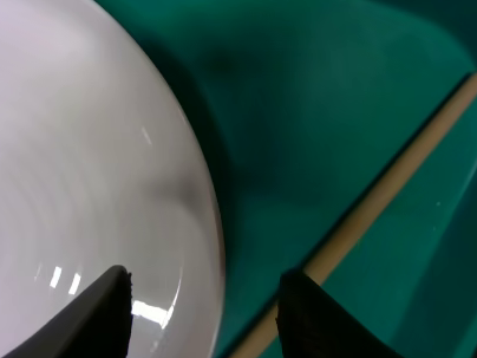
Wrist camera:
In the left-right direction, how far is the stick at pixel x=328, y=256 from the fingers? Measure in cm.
4.0 centimetres to the right.
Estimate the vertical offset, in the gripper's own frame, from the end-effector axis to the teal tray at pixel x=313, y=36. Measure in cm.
5.4 centimetres up.
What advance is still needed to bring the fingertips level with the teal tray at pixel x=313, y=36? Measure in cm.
4.5 centimetres.
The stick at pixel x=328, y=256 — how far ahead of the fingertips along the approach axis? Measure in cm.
2.4 centimetres.
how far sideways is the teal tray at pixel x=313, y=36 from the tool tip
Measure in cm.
3.3 centimetres to the right.
